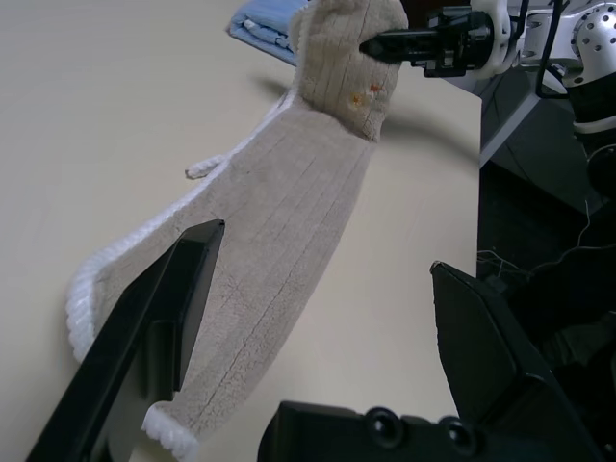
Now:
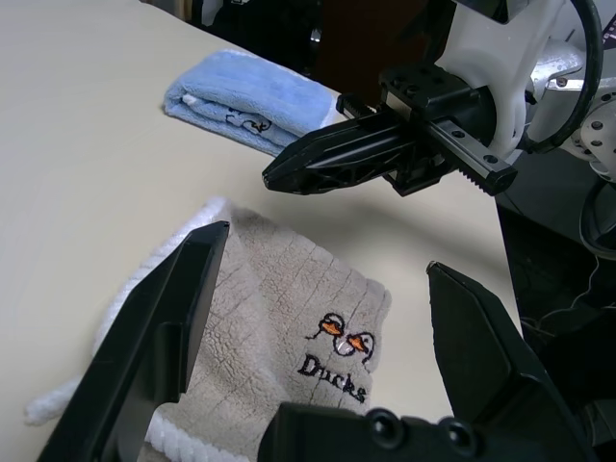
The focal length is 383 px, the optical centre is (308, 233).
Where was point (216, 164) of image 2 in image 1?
[268, 71]
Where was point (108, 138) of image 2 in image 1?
[196, 46]
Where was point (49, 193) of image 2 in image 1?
[168, 74]
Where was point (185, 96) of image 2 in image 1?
[246, 21]
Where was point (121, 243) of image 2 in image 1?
[215, 106]
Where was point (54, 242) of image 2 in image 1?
[177, 99]
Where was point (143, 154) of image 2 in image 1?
[220, 59]
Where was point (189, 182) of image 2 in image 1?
[251, 79]
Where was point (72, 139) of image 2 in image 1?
[174, 44]
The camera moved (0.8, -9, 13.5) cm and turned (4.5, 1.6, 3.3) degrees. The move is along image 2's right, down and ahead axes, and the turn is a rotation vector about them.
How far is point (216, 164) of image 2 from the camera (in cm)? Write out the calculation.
Match in image 1: (268, 71)
Lens distortion: small
Corrected for the turn = (268, 71) rotated by (-4.5, -1.6, -3.3) degrees = (250, 108)
Disparity in y = 108 - 164 = -56 px
Pixels from centre = 108 - 233 = -125 px
Depth = (focal length × move down - pixels from centre × move ahead) / disparity = (383 × (-9) - (-125) × 13.5) / (-56) = (-3447 - (-1687.5)) / (-56) = -1759.5 / (-56) = 31.4 cm
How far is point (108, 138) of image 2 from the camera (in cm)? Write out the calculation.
Match in image 1: (196, 46)
Lens distortion: small
Corrected for the turn = (196, 46) rotated by (-4.5, -1.6, -3.3) degrees = (179, 87)
Disparity in x = 179 - 108 = 71 px
Pixels from centre = 179 - 308 = -129 px
Depth = (focal length × move right - pixels from centre × move ahead) / disparity = (383 × 0.8 - (-129) × 13.5) / 71 = (306.4 - (-1741.5)) / 71 = 2047.9 / 71 = 28.8 cm
